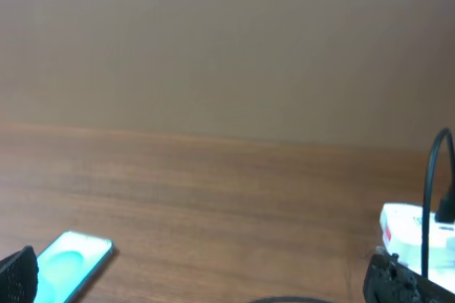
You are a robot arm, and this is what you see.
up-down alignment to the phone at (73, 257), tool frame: 18.4 centimetres down
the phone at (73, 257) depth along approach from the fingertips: 20.2 centimetres
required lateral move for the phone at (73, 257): left
